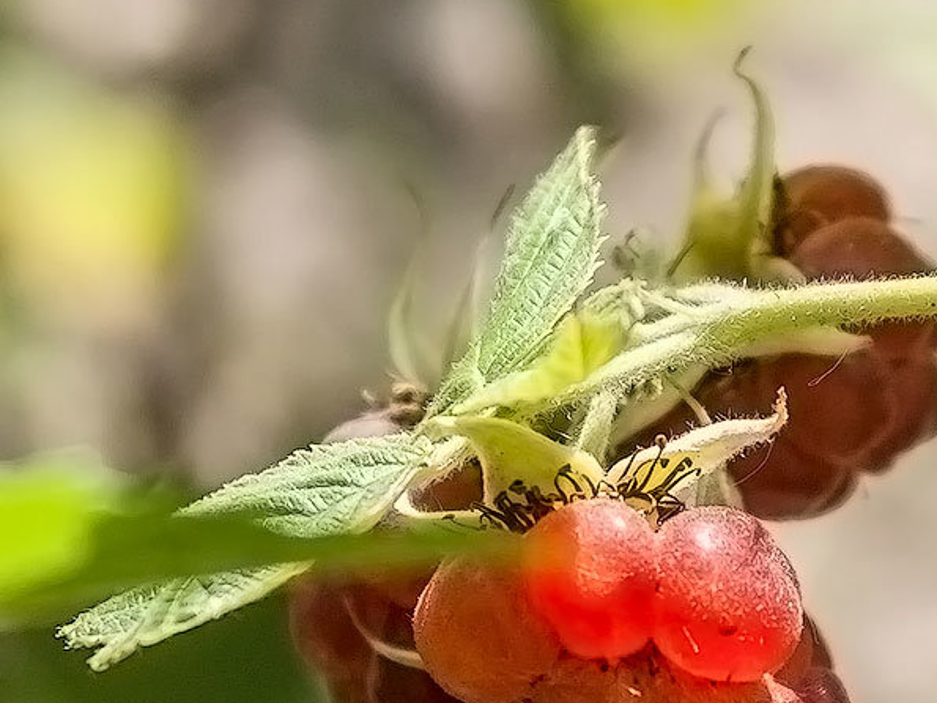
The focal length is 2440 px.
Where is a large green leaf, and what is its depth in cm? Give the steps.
Pixel: (274, 506)
Edge pixels: (70, 645), (413, 437)
Apparent span = √((413 − 70)² + (645 − 437)²) = 401 px
Real span ≈ 1.3 cm
Distance from the camera = focal length × real span / apparent span = 2440 × 1.3 / 401 = 7.9 cm
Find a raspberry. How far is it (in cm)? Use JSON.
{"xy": [369, 672], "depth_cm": 9.1}
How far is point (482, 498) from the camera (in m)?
0.082
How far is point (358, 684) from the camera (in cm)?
9.1
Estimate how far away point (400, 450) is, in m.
0.078
